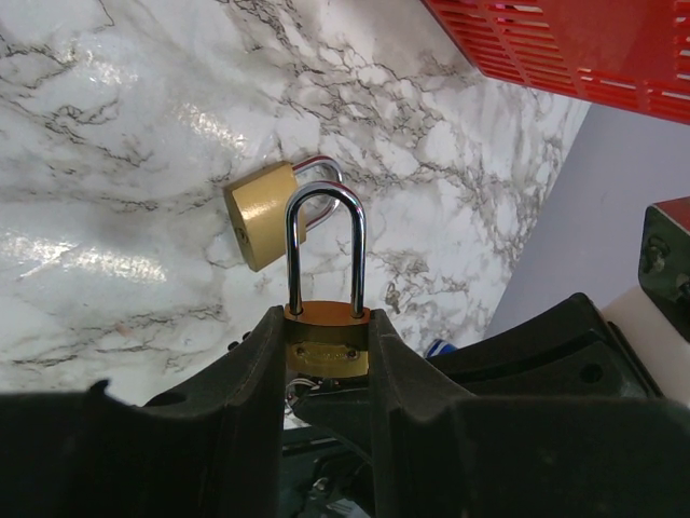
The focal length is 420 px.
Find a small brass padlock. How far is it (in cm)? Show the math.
Pixel: (325, 329)
Opposite edges: (327, 181), (327, 377)
Apparent size = 377 - 181 = 196 px
Real size ≈ 6.0 cm
Depth = focal length * real size / apparent size = 420 * 6.0 / 196 = 12.9 cm
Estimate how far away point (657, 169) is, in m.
0.701
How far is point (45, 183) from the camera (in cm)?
20.7
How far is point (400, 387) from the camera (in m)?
0.079
